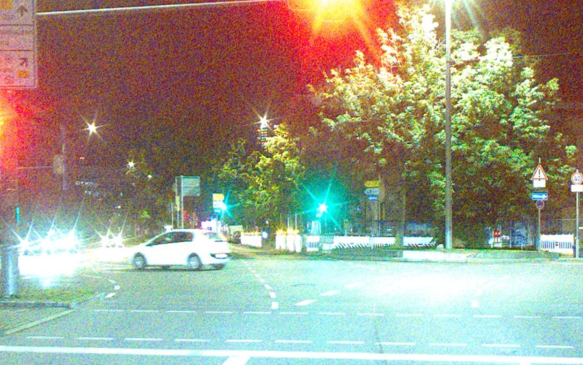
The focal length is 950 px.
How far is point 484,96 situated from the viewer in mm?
46604

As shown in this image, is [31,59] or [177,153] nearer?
[31,59]

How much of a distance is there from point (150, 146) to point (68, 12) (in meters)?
48.4

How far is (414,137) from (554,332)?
3158cm

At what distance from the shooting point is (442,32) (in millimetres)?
54385

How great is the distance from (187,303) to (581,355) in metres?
9.81

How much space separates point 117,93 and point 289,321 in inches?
257

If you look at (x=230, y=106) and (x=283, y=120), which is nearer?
(x=230, y=106)

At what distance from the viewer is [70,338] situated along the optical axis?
1346 centimetres

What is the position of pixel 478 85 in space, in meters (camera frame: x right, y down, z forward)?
(10.21, -5.09, 51.51)

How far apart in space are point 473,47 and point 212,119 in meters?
22.4

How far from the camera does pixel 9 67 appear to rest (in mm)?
19264

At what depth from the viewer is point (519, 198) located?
184 ft

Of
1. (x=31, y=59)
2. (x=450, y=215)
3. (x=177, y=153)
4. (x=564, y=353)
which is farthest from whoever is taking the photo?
(x=177, y=153)

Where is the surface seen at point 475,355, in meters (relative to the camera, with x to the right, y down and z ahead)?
(2.24, 2.01, 11.38)

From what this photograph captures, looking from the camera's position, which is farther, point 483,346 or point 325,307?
point 325,307

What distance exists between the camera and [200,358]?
11.3 meters

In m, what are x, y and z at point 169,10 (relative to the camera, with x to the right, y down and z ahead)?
(-2.36, -3.17, 18.90)

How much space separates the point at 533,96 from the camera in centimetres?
4945

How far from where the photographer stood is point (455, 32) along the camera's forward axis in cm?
5048

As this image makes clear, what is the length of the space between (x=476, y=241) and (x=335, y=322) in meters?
38.0

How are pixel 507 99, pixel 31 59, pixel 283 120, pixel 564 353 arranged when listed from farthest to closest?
pixel 283 120 → pixel 507 99 → pixel 31 59 → pixel 564 353

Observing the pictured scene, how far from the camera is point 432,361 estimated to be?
35.5 feet
